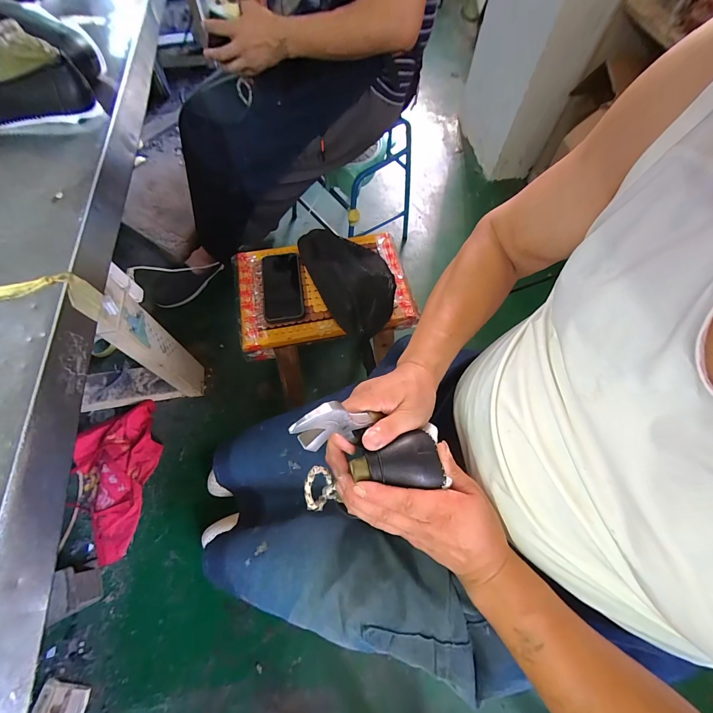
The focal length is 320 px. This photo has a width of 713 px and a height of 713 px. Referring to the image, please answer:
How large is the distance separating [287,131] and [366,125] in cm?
20.1

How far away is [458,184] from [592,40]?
0.616m

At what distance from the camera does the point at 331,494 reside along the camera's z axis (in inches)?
13.25

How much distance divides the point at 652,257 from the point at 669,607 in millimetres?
216

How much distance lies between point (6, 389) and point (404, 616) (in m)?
0.479

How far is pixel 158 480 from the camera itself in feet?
3.093

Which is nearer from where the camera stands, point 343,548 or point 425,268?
point 343,548

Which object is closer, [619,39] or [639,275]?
[639,275]

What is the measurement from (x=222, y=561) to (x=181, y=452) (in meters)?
0.662

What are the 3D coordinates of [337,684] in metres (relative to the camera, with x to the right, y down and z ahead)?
(-0.045, 0.770, 0.758)

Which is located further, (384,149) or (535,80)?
(535,80)

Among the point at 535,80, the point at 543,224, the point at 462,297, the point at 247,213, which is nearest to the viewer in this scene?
the point at 543,224

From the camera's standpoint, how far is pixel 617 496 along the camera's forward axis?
21.8cm

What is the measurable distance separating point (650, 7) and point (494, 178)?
25.45 inches

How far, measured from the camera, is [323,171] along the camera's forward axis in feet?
2.948

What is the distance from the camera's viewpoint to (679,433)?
198mm

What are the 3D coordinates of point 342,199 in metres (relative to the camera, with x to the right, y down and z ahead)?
(-0.053, -0.604, 1.241)

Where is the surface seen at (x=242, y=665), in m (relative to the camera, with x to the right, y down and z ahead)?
(-0.271, 0.736, 0.766)

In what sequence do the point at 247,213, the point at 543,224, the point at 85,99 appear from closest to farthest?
the point at 543,224, the point at 85,99, the point at 247,213

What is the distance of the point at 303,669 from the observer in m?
0.763

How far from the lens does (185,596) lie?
2.656 feet

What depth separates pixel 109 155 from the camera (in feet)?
1.658

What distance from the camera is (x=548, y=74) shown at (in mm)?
1167
